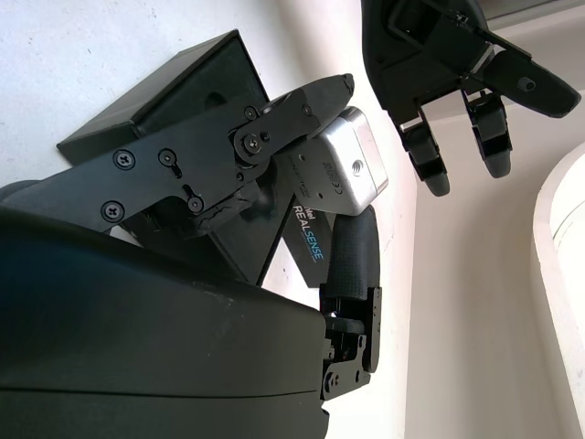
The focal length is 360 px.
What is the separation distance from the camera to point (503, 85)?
20.5 cm

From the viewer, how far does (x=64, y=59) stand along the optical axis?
0.419 feet

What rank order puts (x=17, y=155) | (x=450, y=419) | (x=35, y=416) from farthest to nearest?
(x=450, y=419) → (x=17, y=155) → (x=35, y=416)

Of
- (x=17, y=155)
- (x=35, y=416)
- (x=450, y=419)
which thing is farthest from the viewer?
(x=450, y=419)

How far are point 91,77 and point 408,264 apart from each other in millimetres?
675

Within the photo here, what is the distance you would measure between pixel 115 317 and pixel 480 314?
0.770 meters

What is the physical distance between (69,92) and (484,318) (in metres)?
0.757

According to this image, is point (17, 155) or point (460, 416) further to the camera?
point (460, 416)

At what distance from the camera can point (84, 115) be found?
0.133 m

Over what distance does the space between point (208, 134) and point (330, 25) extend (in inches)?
14.61

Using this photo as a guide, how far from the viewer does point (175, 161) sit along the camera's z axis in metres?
0.081

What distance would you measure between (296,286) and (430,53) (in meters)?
0.177

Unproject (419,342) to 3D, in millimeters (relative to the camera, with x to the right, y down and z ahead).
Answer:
(229, 235, 689)

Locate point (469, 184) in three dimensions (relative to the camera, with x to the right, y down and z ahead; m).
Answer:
(0.411, -0.087, 0.869)

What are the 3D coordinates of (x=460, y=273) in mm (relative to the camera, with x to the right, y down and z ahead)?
(337, 113, 754)

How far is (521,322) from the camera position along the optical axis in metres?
0.673

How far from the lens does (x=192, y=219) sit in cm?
8.6

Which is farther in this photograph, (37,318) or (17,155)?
(17,155)

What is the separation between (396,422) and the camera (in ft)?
1.620

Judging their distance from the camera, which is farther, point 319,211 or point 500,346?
point 500,346

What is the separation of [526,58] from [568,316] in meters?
0.537

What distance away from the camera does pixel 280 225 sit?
176 millimetres

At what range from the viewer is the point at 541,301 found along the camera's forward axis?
0.681 m
